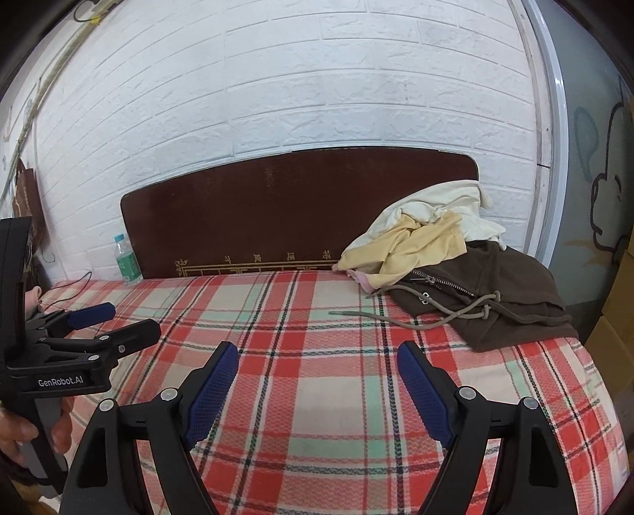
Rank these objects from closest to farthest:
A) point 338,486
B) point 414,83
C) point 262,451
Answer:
point 338,486
point 262,451
point 414,83

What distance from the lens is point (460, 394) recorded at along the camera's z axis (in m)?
0.068

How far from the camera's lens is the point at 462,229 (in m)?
0.372

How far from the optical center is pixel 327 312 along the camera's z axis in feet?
1.309

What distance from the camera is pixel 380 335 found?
34.4cm

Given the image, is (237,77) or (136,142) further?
(136,142)

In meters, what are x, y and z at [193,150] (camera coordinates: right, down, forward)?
(-0.267, -0.272, 0.427)

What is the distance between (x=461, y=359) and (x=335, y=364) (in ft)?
0.556

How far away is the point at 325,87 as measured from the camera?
36.0cm

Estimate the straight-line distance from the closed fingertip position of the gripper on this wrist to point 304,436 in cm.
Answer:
17.1

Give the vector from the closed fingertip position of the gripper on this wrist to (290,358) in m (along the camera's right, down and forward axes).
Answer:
(-0.039, 0.078, 0.202)

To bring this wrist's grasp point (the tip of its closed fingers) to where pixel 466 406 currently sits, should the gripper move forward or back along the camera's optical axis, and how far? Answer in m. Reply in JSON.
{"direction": "back", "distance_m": 0.067}

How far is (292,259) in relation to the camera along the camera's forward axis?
51.3cm

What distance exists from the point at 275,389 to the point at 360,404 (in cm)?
10.9

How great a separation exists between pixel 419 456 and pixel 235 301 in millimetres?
400

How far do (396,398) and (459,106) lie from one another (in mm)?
534

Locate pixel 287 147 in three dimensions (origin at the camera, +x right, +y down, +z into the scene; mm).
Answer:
(-58, -252, 426)

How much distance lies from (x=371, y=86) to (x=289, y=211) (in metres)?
0.301

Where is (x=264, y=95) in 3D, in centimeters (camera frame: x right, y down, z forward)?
(-10.4, -35.2, 37.1)

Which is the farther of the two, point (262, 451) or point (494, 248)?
point (494, 248)

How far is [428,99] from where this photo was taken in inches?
13.72

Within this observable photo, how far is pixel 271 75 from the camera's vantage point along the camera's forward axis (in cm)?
34.8

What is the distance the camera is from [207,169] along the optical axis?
16.81 inches

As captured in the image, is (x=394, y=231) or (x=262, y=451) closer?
(x=262, y=451)

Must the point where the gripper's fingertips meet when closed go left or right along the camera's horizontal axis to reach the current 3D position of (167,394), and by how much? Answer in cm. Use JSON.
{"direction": "left", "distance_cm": 5.4}

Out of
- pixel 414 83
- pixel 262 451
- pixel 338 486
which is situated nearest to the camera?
pixel 338 486

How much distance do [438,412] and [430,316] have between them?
0.311 meters
